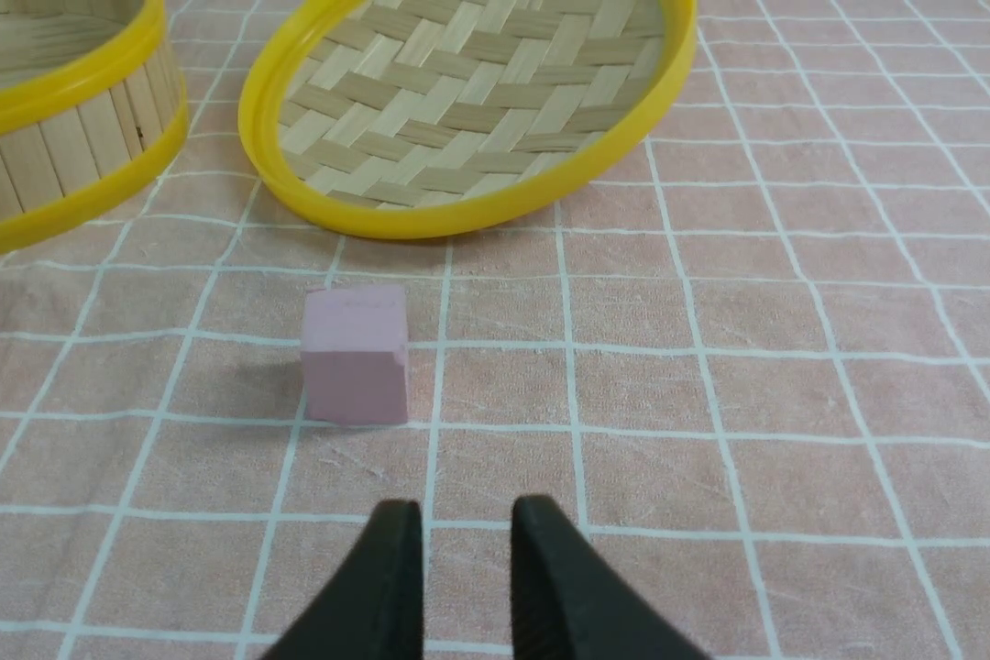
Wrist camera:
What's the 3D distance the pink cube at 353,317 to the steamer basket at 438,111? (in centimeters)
18.4 centimetres
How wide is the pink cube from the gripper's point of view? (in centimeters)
3.4 centimetres
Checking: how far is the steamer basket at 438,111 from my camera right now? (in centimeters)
42.2 centimetres
